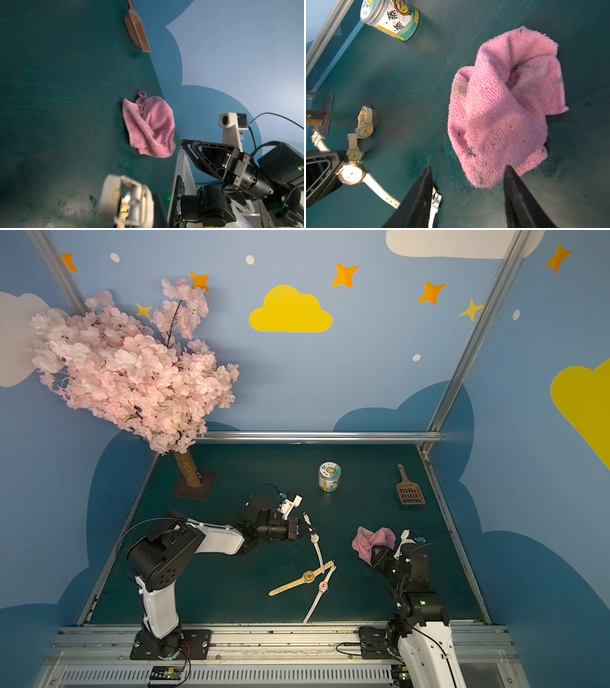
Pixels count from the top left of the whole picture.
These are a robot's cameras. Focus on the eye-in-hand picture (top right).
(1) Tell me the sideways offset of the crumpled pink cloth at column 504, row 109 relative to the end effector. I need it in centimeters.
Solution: 2.9 centimeters to the right
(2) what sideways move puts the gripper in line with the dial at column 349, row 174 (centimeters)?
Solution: 14.6 centimeters to the left
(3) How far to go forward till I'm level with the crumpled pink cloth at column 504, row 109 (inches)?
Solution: 1.4 inches
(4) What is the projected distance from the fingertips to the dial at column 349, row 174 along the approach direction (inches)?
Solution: 2.6 inches
